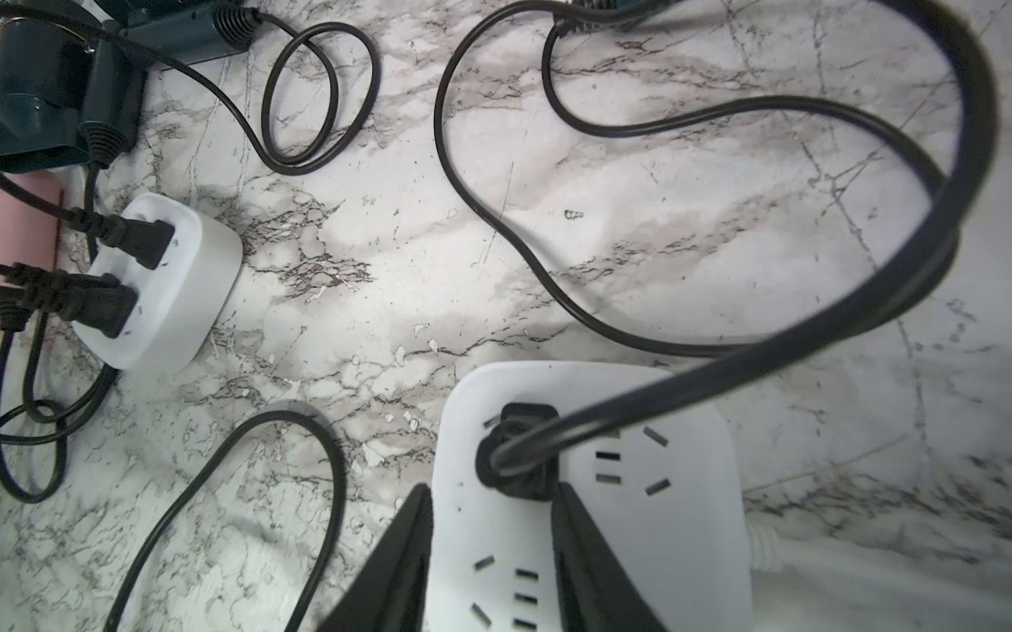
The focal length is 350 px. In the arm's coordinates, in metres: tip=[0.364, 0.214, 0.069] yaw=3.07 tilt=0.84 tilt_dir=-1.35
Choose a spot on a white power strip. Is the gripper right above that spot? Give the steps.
White power strip: at (184, 290)
Spot straight below the gripper: (537, 483)
Gap right in the picture ≈ -0.202 m
Gap up in the picture ≈ 0.092 m
Picture right, in the arm's axes = (cos(yaw), sin(yaw)) = (cos(3.07), sin(3.07)) = (-0.997, 0.072)
Picture up, in the arm's axes = (-sin(yaw), cos(yaw)) = (-0.072, -0.997)
Move = gap right × picture right + gap up × picture up = -0.202 × (-0.997, 0.072) + 0.092 × (-0.072, -0.997) = (0.195, -0.106) m
Target = tip + move = (0.364, 0.214) + (0.195, -0.106) = (0.559, 0.108) m
Length of the move = √(0.195² + (-0.106)²) = 0.222 m
Lined up (within 0.02 m)? 0.222 ≥ 0.02, so no
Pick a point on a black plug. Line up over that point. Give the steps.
Black plug: at (93, 301)
Spot straight below the gripper: (537, 483)
Gap right in the picture ≈ -0.245 m
Gap up in the picture ≈ 0.083 m
Picture right, in the arm's axes = (cos(yaw), sin(yaw)) = (cos(3.07), sin(3.07)) = (-0.997, 0.072)
Picture up, in the arm's axes = (-sin(yaw), cos(yaw)) = (-0.072, -0.997)
Move = gap right × picture right + gap up × picture up = -0.245 × (-0.997, 0.072) + 0.083 × (-0.072, -0.997) = (0.238, -0.100) m
Target = tip + move = (0.364, 0.214) + (0.238, -0.100) = (0.602, 0.114) m
Length of the move = √(0.238² + (-0.100)²) = 0.258 m
Already lined up (within 0.02 m)? 0.258 ≥ 0.02, so no
